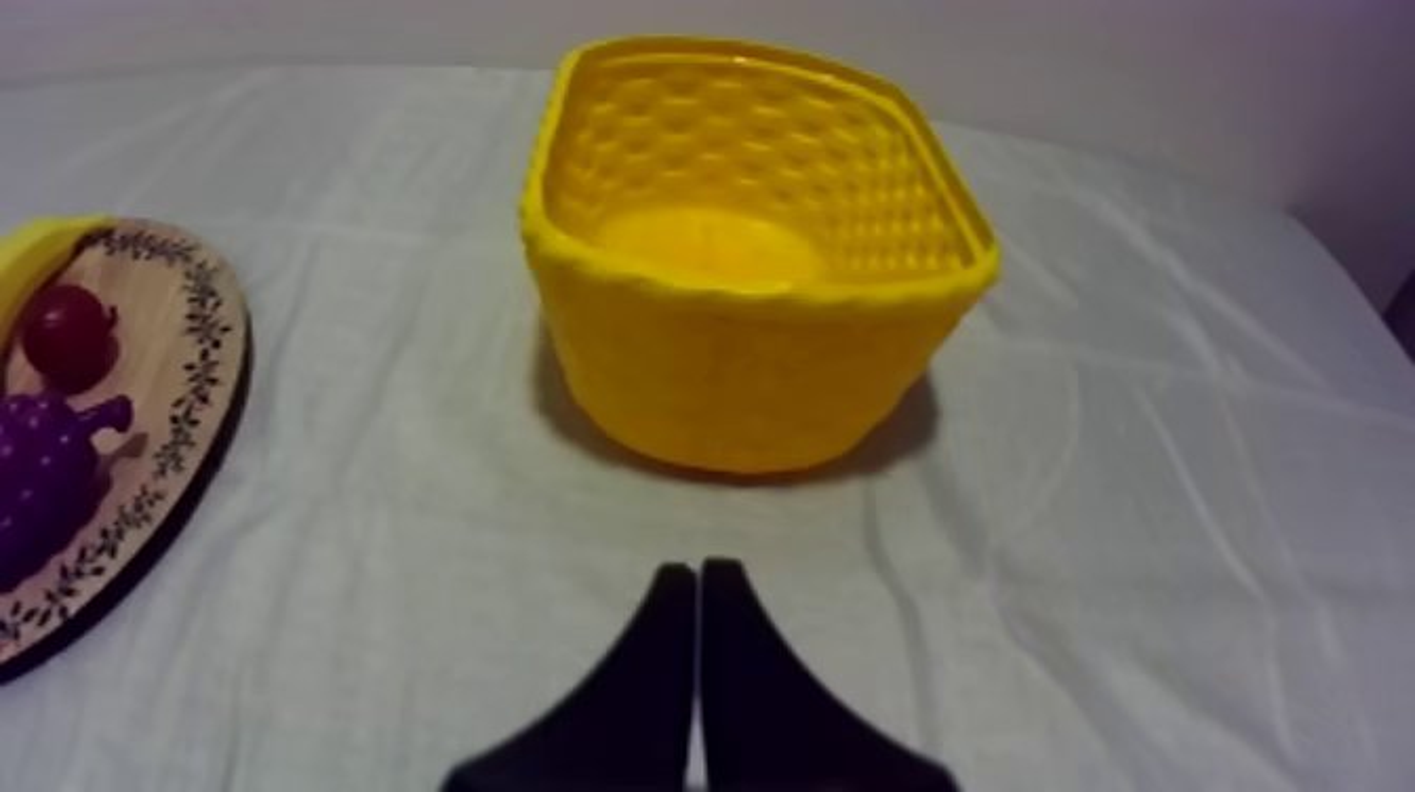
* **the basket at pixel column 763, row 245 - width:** 16.2 centimetres
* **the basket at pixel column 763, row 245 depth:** 46.0 centimetres
